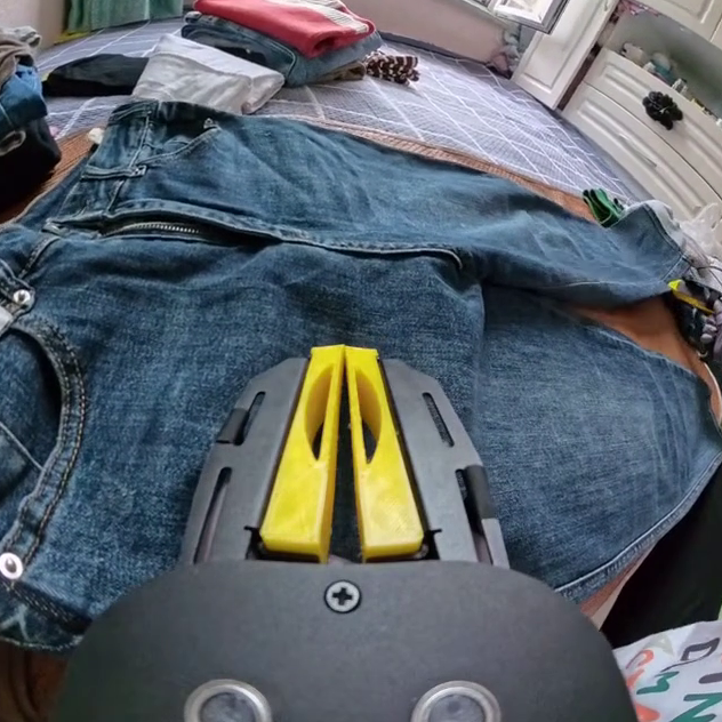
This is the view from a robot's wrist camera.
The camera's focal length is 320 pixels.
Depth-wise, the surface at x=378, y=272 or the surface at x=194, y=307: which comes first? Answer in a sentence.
Comparing the surface at x=378, y=272 with the surface at x=194, y=307, the nearer to the camera is the surface at x=194, y=307.

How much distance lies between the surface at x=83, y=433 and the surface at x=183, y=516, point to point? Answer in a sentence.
The straight-line distance between the surface at x=83, y=433 and the surface at x=183, y=516 is 10.2 centimeters.

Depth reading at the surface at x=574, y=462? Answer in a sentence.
The distance from the camera to the surface at x=574, y=462 comes out to 37.3 centimeters.

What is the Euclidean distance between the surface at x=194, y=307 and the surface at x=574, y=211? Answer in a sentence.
The straight-line distance between the surface at x=194, y=307 and the surface at x=574, y=211 is 123.9 centimeters.

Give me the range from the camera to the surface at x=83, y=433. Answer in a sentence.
Measured from the camera, the surface at x=83, y=433 is 18.2 centimeters away.

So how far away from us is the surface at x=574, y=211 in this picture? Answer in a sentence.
The distance from the camera to the surface at x=574, y=211 is 94.1 centimeters.

